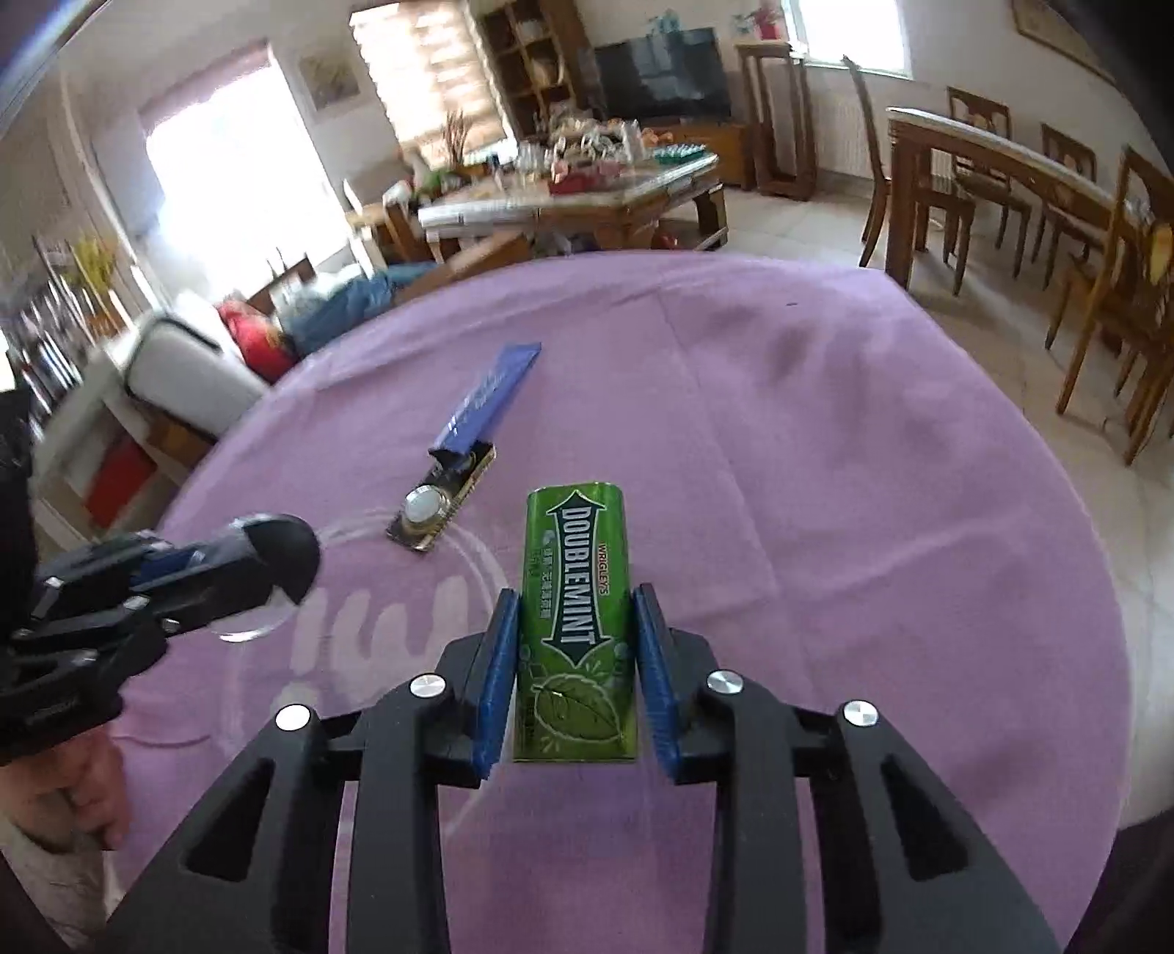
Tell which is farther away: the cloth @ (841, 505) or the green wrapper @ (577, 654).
The cloth.
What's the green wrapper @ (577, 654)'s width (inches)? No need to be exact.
1 in.
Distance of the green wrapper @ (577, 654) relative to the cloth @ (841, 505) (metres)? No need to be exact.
0.10 m.
